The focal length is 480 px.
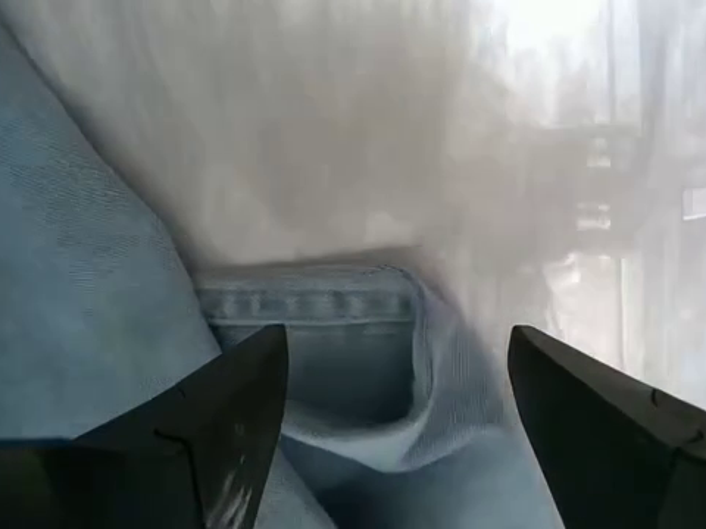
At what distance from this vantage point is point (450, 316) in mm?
137

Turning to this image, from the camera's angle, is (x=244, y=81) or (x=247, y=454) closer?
(x=247, y=454)

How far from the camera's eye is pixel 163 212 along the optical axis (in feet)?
0.469

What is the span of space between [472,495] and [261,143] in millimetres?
126

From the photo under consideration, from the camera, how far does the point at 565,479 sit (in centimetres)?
8.2

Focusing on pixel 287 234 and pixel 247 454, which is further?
pixel 287 234

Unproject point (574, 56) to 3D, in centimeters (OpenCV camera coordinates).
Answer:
(5.3, -5.0, 11.3)

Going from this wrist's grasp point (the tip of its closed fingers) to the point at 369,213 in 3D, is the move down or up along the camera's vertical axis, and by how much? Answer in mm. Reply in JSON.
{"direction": "up", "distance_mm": 34}

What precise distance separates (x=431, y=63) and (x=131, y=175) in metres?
0.091

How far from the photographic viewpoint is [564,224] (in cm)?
13.0

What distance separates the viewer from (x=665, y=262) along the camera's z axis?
13.0 cm

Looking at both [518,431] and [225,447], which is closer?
[225,447]

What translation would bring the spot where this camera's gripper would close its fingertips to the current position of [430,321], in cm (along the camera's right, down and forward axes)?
(1.0, -0.3, 2.4)

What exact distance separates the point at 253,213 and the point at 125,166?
40 mm

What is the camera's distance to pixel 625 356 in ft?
0.473

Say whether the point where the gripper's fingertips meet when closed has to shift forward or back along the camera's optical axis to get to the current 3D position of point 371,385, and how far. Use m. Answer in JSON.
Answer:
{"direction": "forward", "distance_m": 0.031}

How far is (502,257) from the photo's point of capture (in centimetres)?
13.7

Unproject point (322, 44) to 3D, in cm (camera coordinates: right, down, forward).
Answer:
(-0.8, -5.6, 12.0)

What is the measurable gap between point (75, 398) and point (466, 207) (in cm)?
12.4

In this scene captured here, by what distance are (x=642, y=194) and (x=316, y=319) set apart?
93mm

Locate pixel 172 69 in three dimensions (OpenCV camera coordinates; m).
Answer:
(-0.048, -0.052, 0.127)

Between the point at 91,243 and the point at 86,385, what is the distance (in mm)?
42

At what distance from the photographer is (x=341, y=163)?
13.2 cm

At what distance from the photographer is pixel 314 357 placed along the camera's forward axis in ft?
0.453

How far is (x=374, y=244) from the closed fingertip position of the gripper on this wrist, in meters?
0.040
